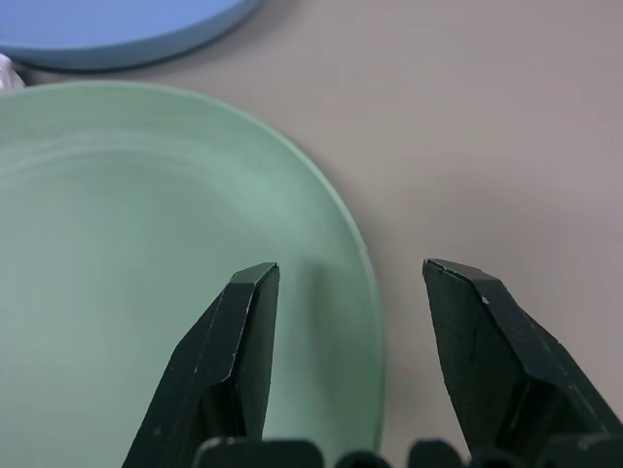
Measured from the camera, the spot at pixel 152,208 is 14 centimetres away.
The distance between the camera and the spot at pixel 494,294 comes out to 8 centimetres.
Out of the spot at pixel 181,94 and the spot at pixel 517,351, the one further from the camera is the spot at pixel 181,94.
